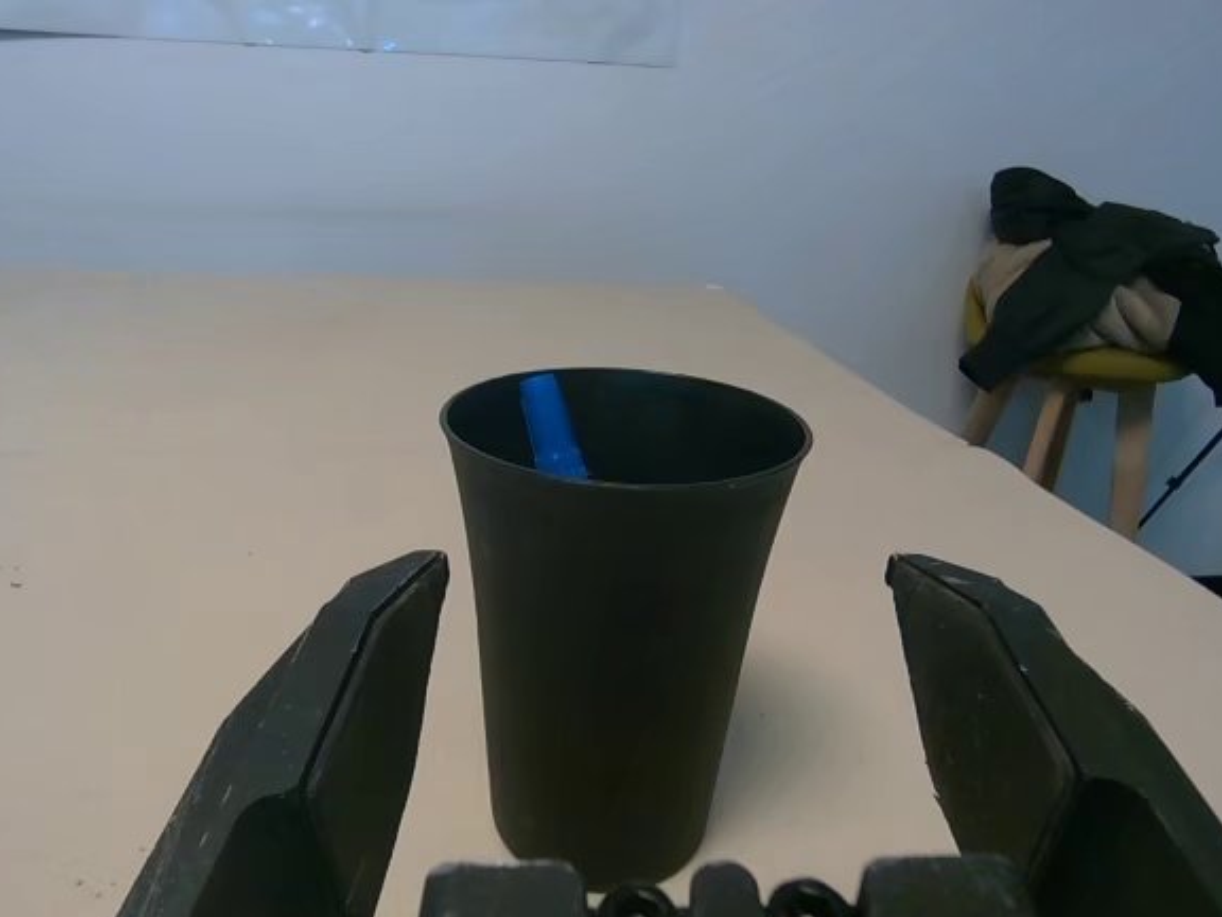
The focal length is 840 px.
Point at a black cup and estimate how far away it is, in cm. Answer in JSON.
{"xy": [618, 582], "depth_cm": 16.1}
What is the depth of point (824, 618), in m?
0.34
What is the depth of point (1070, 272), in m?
1.25
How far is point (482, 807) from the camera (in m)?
0.23
